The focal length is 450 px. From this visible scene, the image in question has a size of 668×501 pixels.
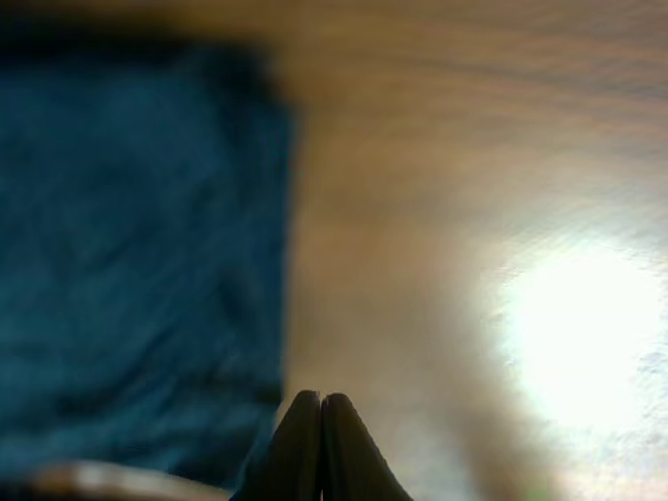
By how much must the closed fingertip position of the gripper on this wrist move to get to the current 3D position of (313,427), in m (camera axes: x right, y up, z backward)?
(0.000, 0.004, 0.018)

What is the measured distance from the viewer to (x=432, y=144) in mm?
217

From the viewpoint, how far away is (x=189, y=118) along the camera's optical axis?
214mm

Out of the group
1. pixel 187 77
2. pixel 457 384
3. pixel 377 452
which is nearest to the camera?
pixel 377 452

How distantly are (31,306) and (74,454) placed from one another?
0.13 metres

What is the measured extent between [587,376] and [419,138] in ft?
0.58

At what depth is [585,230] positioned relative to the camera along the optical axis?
22.9cm

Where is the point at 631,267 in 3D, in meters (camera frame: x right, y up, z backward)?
(0.153, -0.009, -0.236)

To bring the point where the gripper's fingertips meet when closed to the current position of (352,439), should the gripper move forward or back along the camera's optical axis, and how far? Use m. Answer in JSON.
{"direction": "back", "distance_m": 0.024}

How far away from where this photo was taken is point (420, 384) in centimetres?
28.2

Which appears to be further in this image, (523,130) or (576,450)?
(576,450)

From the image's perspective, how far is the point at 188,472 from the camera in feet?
1.05

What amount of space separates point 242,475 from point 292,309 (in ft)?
0.46

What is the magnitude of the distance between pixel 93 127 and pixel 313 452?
20.6 centimetres

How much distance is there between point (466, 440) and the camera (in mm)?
299

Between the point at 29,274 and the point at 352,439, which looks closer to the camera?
the point at 352,439

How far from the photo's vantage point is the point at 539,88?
0.20 m

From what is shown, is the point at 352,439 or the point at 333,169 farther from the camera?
the point at 333,169

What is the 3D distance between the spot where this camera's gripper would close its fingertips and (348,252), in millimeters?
155

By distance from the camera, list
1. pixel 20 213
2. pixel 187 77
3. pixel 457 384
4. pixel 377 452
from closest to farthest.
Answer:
pixel 377 452
pixel 187 77
pixel 20 213
pixel 457 384

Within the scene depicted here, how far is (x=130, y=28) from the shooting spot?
203mm

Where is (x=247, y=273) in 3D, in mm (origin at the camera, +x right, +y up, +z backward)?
(-49, -13, -253)

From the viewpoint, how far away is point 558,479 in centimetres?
30.9

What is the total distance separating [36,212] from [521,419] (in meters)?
0.31

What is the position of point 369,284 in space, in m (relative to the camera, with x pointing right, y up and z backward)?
(0.020, -0.019, -0.253)

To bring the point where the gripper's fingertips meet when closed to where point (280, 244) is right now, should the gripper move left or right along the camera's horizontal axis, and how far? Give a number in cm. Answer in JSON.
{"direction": "left", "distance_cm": 2.6}

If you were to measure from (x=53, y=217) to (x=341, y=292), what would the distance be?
16.3 centimetres
